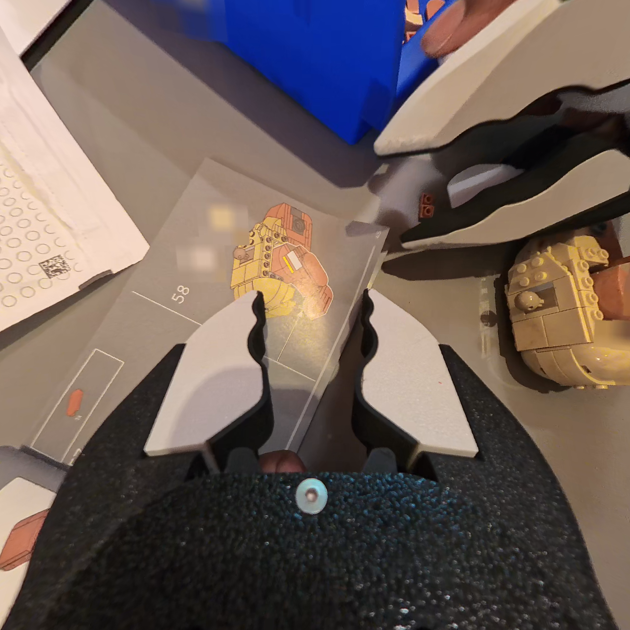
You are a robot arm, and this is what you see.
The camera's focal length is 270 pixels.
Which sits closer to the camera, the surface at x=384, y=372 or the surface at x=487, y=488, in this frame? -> Should be the surface at x=487, y=488.
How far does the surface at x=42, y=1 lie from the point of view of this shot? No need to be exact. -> I'd say 17cm.
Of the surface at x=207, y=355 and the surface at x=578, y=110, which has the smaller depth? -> Closer: the surface at x=207, y=355
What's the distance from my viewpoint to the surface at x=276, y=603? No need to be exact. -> Roughly 4cm.
